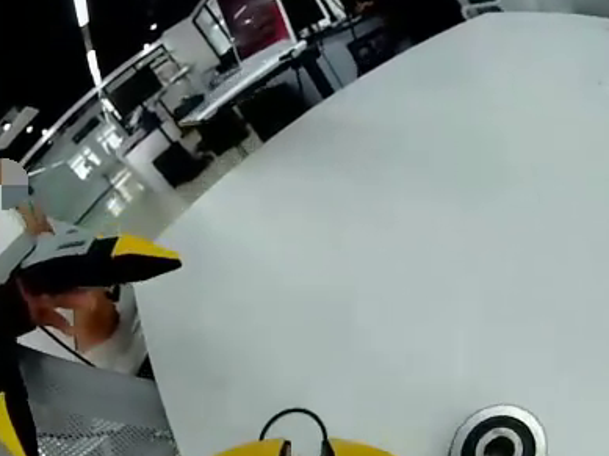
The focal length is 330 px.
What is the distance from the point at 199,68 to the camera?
4.55m

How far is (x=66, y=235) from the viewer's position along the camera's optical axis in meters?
0.21

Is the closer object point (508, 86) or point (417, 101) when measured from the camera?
point (508, 86)

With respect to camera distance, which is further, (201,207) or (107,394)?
(201,207)

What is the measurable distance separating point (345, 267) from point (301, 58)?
596 millimetres

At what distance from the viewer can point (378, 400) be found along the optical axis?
150 mm

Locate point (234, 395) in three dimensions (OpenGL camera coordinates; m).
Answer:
(-0.048, -0.110, -0.196)

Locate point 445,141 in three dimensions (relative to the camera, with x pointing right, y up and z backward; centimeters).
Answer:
(13.8, 8.9, -30.1)

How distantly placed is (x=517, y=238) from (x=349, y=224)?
0.443ft

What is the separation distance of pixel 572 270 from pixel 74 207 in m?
5.52

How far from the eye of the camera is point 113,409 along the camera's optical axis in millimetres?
206

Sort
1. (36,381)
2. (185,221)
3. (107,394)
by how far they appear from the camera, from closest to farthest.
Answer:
(36,381), (107,394), (185,221)

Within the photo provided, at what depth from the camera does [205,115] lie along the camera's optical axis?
561mm

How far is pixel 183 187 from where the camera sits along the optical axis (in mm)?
3425

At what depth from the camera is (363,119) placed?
43.6 centimetres

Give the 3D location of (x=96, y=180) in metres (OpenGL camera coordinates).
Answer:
(-3.139, 0.819, -4.299)

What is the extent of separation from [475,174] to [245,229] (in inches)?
9.39

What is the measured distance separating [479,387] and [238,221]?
310mm

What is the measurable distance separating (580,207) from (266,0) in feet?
2.10

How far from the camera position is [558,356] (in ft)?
0.38

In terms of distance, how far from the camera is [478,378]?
0.13m

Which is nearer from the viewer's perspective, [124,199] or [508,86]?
[508,86]

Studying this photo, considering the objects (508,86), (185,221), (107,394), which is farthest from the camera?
(185,221)
